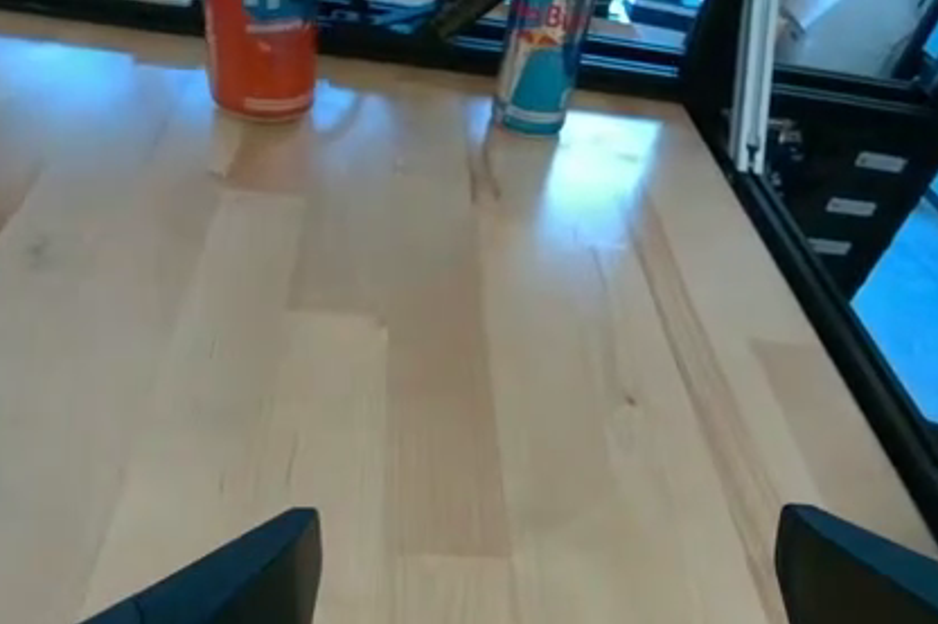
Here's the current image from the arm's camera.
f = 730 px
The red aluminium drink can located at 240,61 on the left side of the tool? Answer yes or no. yes
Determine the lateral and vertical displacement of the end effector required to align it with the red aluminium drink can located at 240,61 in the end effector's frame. Move 147mm to the left and 105mm up.
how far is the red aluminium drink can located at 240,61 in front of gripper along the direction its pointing Estimated 387mm.
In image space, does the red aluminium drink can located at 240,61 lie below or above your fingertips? The red aluminium drink can located at 240,61 appears above the fingertips in the image.
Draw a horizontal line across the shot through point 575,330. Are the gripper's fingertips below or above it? The gripper's fingertips appear below point 575,330 in the shot.
